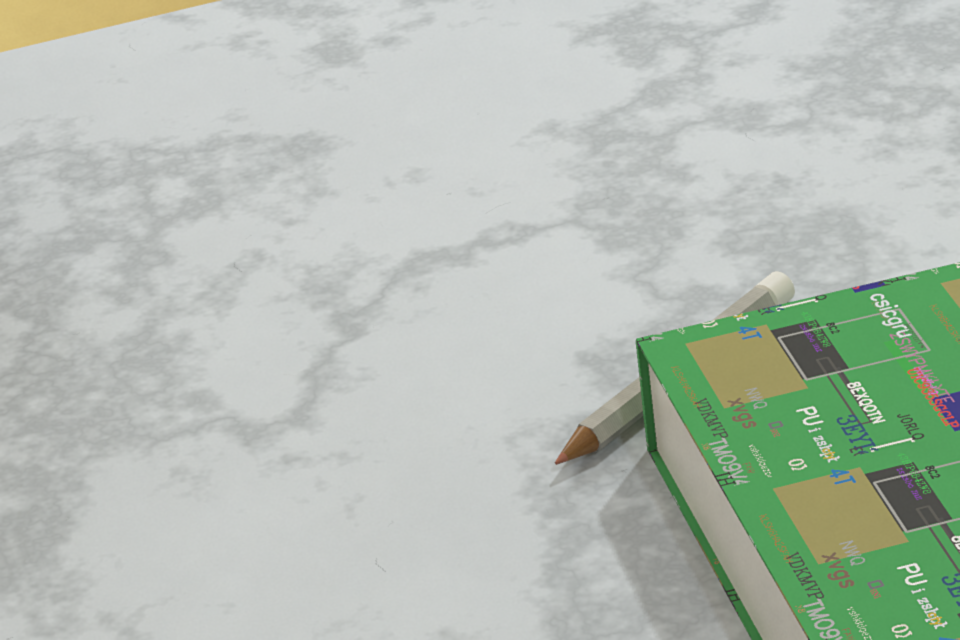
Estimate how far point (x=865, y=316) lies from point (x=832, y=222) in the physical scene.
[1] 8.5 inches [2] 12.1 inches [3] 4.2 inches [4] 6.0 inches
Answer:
3
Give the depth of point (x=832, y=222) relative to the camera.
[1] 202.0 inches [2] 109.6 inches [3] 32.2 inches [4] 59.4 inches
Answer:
3
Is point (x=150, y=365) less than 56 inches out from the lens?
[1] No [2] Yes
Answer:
2
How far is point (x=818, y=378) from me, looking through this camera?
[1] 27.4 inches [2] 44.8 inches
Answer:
1
